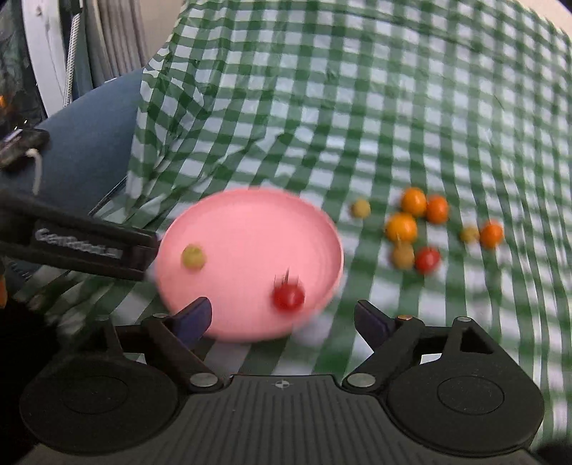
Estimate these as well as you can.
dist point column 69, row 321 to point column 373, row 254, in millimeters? 361
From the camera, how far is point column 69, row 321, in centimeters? 21.9
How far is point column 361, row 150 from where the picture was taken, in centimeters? 44.1
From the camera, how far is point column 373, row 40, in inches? 16.1
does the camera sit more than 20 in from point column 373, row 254 No
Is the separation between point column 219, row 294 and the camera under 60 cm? Yes
